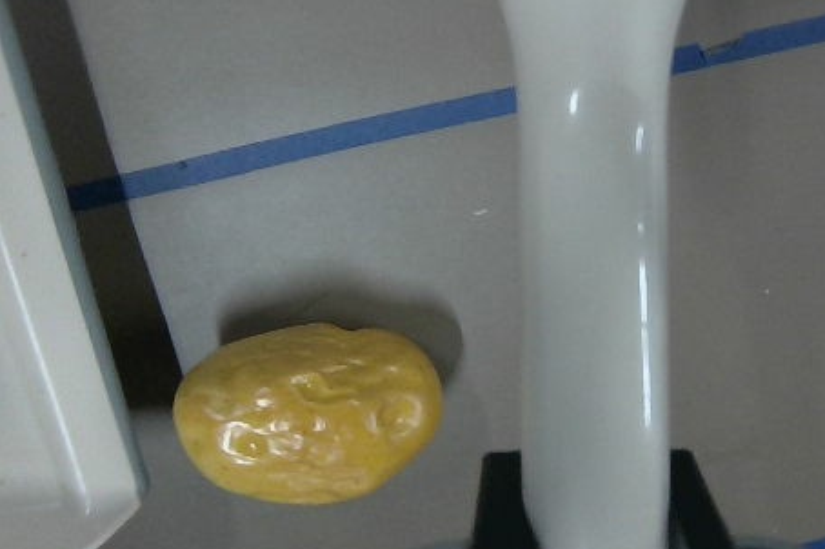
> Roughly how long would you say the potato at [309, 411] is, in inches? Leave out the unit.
3.7
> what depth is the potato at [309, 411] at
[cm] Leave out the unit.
28.7
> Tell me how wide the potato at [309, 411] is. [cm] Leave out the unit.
6.3
